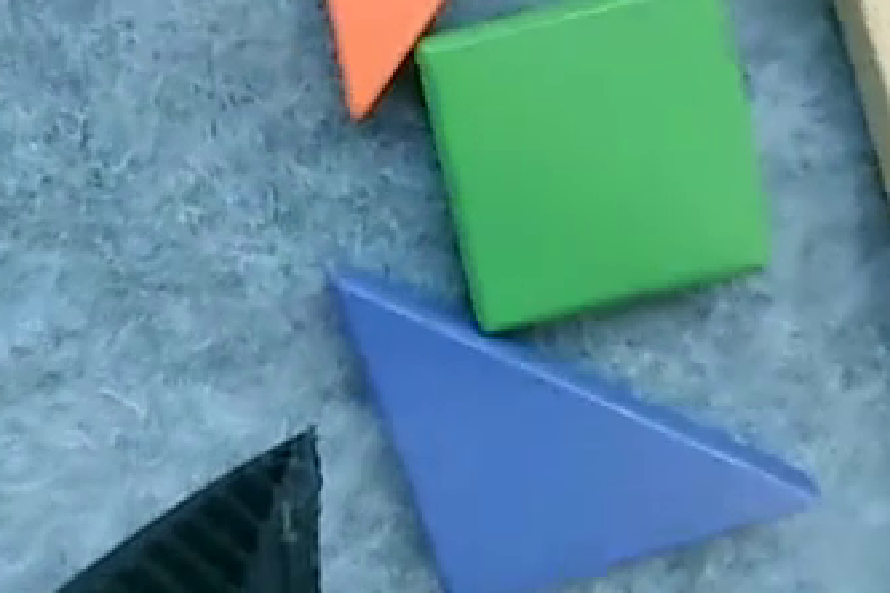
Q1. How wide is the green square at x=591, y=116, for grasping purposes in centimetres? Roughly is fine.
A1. approx. 3 cm

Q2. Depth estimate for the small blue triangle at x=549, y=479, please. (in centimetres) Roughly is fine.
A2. approx. 14 cm

